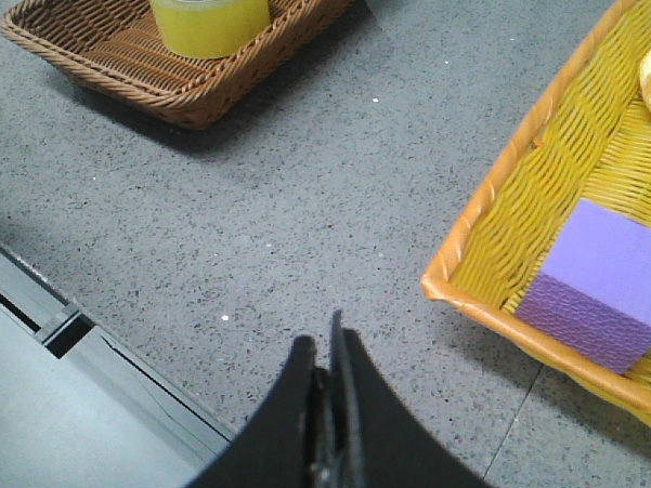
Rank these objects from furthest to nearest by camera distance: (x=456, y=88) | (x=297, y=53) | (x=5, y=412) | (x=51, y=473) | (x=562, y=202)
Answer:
(x=5, y=412) → (x=51, y=473) → (x=297, y=53) → (x=456, y=88) → (x=562, y=202)

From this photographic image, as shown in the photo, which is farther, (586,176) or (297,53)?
(297,53)

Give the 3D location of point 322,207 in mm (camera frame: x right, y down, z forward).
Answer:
(-2, -28, 401)

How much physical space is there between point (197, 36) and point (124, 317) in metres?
0.272

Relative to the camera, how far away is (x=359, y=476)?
0.220ft

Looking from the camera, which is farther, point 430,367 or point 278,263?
point 278,263

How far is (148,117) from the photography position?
1.572 feet

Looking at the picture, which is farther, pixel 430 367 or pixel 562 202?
pixel 562 202

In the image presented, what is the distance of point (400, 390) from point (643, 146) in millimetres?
265

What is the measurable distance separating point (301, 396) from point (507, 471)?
0.779 ft

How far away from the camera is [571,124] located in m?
0.379

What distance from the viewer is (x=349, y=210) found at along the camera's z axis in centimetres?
39.7

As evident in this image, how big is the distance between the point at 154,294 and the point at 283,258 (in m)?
0.091

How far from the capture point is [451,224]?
38.3 cm

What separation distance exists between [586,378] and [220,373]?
0.650ft

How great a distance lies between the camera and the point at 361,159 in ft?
1.410

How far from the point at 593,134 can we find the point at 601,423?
0.211 m

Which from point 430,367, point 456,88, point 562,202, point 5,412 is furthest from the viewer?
point 5,412

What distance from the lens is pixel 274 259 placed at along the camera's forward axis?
0.375 meters

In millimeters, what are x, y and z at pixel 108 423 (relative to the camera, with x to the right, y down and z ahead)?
(-433, 359, 1078)

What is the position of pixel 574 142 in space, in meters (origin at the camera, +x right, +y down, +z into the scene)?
(0.176, -0.072, 0.382)

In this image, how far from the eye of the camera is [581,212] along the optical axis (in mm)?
290

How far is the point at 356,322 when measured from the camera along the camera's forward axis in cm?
34.0
